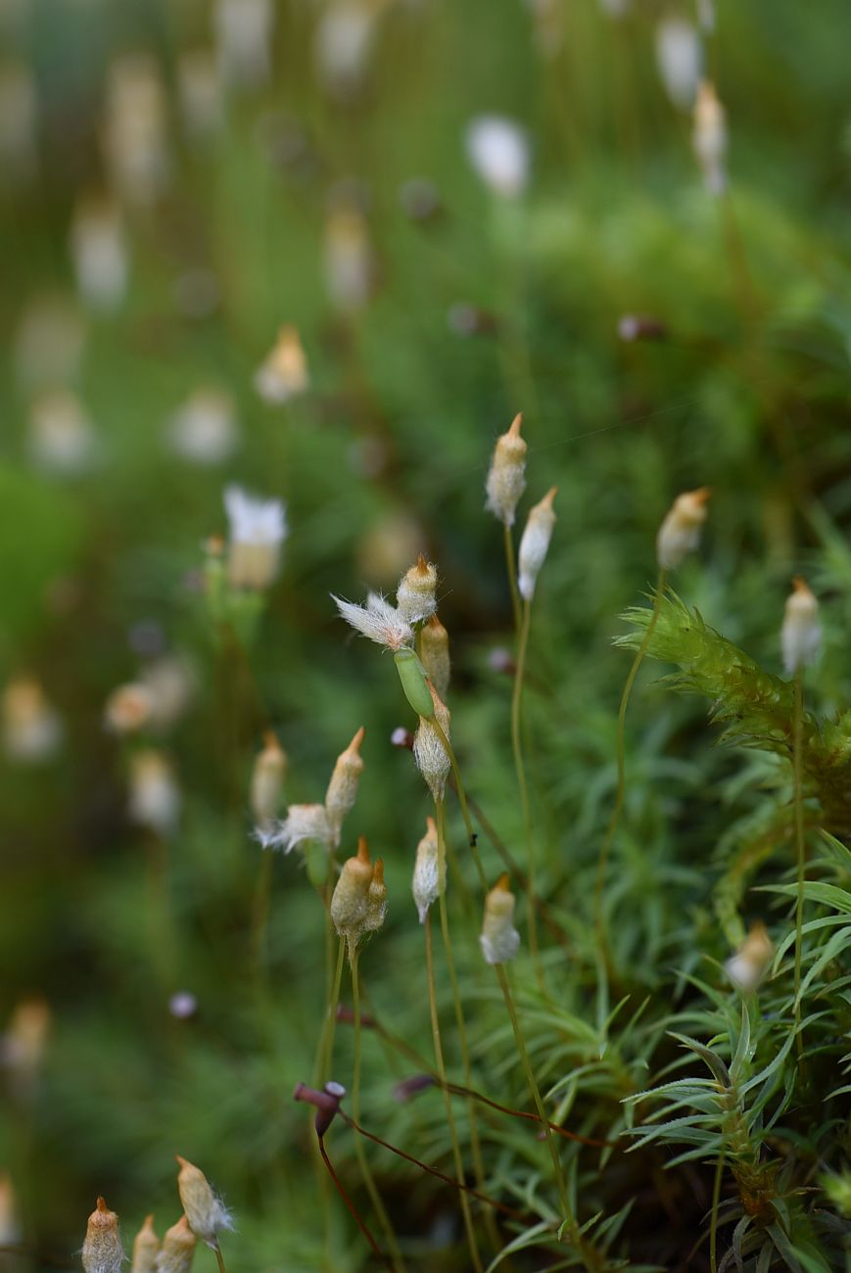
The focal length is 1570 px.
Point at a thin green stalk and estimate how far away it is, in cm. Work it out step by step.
Location: (461, 1025)
Edges: (435, 803), (496, 1250)
Size in the image = √((496 − 435)² + (1250 − 803)²) = 451 px
Physical size ≈ 2.1 cm
Depth = focal length × physical size / size in the image = 1570 × 2.1 / 451 = 7.3 cm
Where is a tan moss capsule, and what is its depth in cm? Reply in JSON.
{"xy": [353, 895], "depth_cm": 6.6}
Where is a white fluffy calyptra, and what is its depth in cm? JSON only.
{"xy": [536, 543], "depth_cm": 7.1}
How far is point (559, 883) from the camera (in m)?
0.090
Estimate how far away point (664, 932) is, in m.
0.083
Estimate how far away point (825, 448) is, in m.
0.100
